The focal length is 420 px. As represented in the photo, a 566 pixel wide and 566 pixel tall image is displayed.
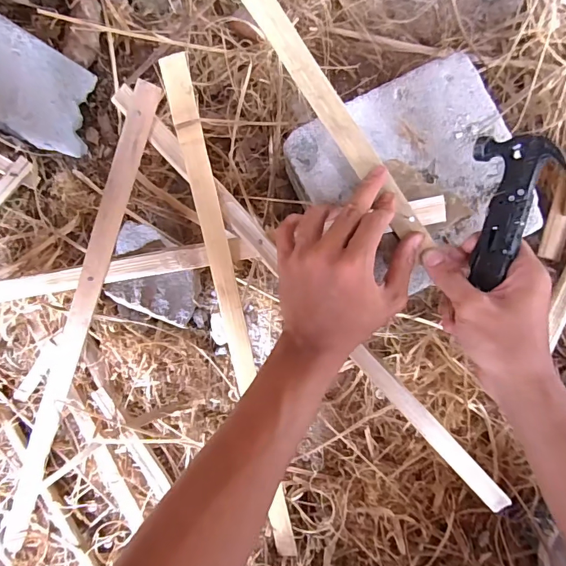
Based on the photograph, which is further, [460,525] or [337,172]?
[460,525]

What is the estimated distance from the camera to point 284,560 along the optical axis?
47.8 centimetres

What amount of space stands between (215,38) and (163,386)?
40.1 centimetres

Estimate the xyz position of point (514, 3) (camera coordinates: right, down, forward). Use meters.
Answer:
(0.266, -0.322, 0.498)

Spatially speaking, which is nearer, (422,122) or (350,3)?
(422,122)

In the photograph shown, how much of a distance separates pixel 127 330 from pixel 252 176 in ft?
0.728

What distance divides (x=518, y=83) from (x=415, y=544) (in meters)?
0.536

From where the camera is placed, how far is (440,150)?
415mm

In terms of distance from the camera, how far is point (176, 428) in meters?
0.472

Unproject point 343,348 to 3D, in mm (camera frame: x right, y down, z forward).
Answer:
(48, 52, 346)

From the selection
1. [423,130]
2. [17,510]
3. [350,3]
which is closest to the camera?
[423,130]

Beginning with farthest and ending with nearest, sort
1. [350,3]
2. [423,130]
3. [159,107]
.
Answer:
1. [350,3]
2. [423,130]
3. [159,107]

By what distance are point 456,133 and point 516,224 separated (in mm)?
120

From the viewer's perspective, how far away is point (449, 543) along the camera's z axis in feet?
1.582

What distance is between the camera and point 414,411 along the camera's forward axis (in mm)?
399

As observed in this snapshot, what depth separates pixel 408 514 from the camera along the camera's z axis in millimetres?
484

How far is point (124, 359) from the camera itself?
0.456m

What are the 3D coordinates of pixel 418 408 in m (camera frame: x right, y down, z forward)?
(0.123, 0.115, 0.399)

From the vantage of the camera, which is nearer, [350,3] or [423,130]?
[423,130]

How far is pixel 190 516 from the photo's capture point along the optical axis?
11.09 inches

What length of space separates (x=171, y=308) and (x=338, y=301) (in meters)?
0.185

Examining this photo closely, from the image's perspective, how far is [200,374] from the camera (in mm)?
477

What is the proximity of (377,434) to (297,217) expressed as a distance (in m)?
0.284
